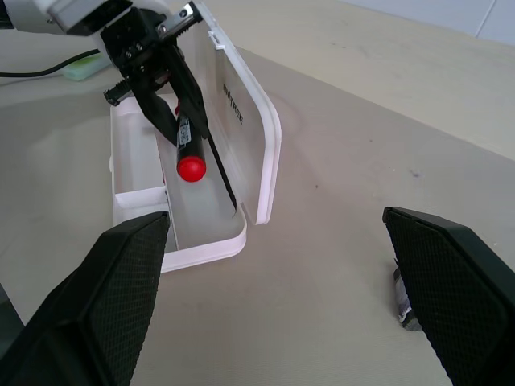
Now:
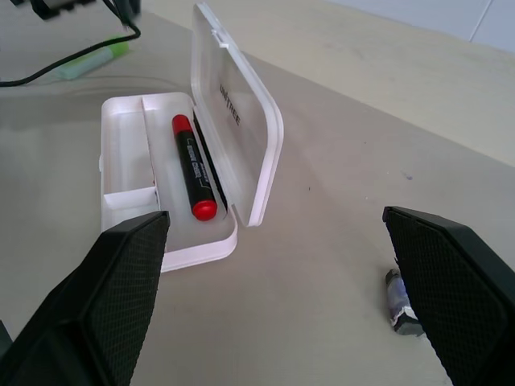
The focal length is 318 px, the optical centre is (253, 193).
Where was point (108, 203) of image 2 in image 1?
[119, 203]
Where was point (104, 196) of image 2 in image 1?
[115, 196]
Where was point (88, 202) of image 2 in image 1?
[100, 201]
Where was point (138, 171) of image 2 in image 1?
[148, 171]
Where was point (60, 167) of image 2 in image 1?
[71, 168]
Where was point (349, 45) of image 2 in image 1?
[354, 43]
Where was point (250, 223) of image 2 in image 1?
[258, 222]
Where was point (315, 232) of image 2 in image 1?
[323, 229]
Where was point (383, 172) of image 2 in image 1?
[389, 170]
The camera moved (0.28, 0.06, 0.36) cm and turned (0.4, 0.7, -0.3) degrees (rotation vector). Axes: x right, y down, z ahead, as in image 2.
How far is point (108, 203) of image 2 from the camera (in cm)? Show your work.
In image 1: (119, 203)
Lens distortion: small
Corrected for the turn = (119, 203) rotated by (-0.4, -0.7, 0.3) degrees = (114, 205)
Shift in x = 114 − 108 = 6 px, too small to triangulate
Estimated depth ≈ 22.4 cm
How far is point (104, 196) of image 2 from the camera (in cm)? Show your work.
In image 1: (115, 196)
Lens distortion: small
Corrected for the turn = (115, 196) rotated by (-0.4, -0.7, 0.3) degrees = (110, 198)
Shift in x = 110 − 104 = 6 px, too small to triangulate
Estimated depth ≈ 21.9 cm
